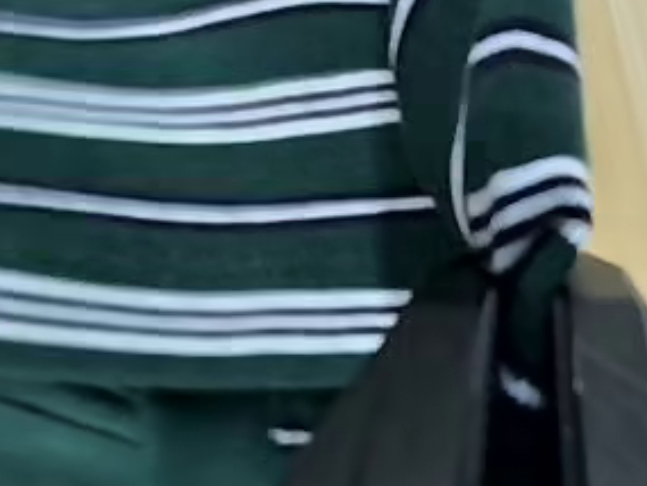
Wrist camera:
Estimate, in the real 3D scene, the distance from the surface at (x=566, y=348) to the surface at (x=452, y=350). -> about 11 mm
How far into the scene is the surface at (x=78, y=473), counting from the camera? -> about 152 mm
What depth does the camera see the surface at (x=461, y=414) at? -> about 63 mm
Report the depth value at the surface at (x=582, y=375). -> about 62 mm
